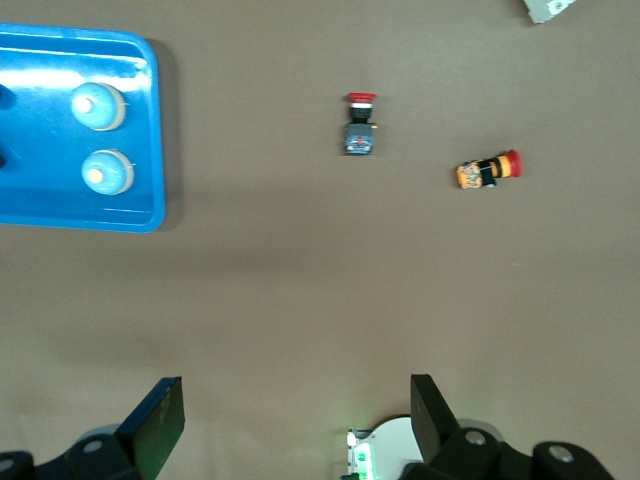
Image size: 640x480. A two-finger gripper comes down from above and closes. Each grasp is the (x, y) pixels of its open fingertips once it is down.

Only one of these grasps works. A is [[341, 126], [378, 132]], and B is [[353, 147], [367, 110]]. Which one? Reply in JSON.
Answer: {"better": "A", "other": "too_narrow"}

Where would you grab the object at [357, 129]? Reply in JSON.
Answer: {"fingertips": [[340, 121], [382, 127]]}

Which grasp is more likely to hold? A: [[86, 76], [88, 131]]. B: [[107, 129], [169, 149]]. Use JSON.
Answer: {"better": "A", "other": "finger_hits_object"}

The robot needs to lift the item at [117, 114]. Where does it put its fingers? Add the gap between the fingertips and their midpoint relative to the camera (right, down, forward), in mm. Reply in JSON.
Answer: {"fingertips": [[99, 74], [106, 138]], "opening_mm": 82, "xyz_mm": [-297, -182, 520]}

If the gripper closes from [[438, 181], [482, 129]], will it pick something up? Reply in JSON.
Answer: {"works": false, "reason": "slips"}

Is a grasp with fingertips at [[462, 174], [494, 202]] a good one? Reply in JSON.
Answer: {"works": false, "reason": "finger_hits_object"}

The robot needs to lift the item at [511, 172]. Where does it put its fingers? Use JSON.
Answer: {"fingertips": [[481, 150], [489, 191]]}

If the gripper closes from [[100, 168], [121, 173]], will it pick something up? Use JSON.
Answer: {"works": false, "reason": "too_narrow"}

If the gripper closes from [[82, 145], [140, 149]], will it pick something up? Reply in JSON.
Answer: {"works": false, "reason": "slips"}

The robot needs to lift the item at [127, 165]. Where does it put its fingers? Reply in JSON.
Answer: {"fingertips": [[101, 142], [121, 199]]}

